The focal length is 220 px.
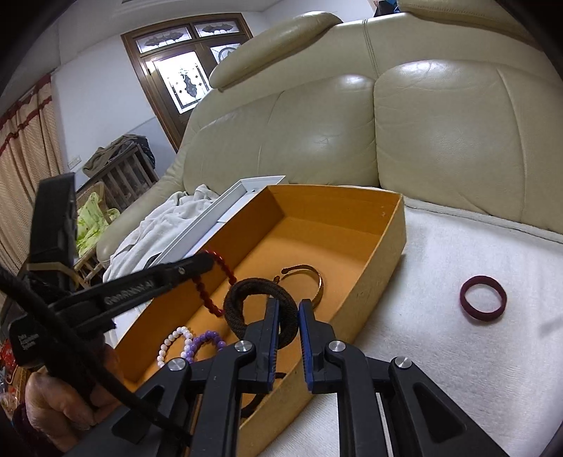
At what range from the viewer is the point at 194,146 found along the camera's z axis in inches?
27.50

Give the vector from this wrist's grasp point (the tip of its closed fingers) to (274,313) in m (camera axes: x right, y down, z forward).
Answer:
(-0.006, -0.003, -0.021)

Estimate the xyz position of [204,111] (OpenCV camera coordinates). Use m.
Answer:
(-0.353, -0.599, 0.767)

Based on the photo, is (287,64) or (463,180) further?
(287,64)

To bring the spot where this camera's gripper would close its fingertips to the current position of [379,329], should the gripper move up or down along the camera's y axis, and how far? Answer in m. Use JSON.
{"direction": "down", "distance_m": 0.033}

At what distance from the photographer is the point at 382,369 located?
0.068 m

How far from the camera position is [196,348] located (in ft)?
0.715

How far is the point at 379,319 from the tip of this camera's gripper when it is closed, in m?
0.096

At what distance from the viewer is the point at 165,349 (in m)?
0.237

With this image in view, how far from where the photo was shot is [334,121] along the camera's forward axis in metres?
0.348

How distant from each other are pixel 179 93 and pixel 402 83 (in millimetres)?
3123

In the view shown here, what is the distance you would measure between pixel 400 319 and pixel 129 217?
2.990ft

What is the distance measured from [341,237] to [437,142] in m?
0.205

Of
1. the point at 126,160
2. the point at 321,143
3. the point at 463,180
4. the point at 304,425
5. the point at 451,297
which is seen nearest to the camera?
the point at 304,425

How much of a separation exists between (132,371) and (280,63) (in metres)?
0.777

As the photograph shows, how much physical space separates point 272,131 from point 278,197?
215mm

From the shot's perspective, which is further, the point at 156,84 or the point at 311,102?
the point at 156,84

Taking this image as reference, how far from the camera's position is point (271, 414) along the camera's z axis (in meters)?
0.108

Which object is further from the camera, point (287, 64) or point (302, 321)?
point (287, 64)

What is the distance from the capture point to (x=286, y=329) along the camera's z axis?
0.118 meters

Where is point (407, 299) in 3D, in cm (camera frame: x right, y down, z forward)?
(11.3, 4.7, 17.2)

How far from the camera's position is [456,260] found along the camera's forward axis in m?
0.177

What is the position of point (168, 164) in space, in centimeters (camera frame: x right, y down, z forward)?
(-150.3, -108.0, 234.3)

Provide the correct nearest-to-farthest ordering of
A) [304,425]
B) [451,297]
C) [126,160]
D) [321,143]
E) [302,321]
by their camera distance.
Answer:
1. [302,321]
2. [304,425]
3. [451,297]
4. [321,143]
5. [126,160]

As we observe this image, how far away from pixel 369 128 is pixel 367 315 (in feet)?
1.053

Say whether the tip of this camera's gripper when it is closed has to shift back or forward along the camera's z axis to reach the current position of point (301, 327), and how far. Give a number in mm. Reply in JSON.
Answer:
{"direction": "back", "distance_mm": 32}

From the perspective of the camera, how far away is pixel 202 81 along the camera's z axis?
90.70 inches
